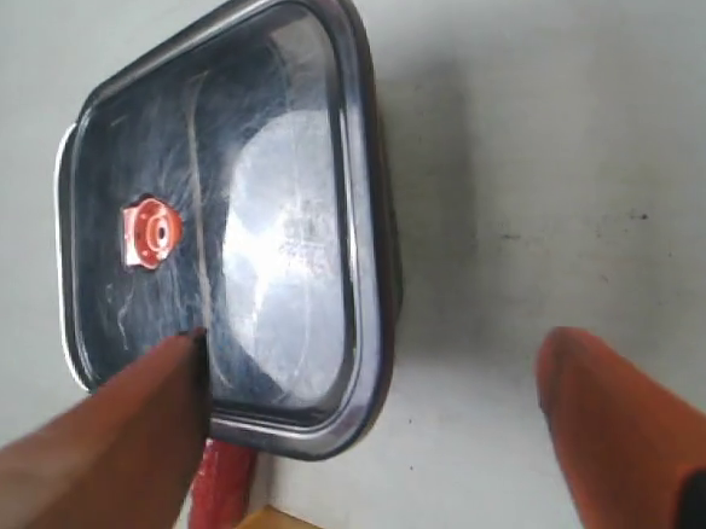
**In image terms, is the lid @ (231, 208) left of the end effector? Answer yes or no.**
yes

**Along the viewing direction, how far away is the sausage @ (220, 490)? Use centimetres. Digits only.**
31.3

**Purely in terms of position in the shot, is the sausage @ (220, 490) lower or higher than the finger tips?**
lower

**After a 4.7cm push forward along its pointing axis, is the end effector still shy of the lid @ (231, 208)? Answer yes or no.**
yes

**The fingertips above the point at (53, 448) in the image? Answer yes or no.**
yes

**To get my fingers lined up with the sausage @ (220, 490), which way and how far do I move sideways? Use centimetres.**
8.4 to the left

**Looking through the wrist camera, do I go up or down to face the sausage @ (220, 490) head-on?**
down

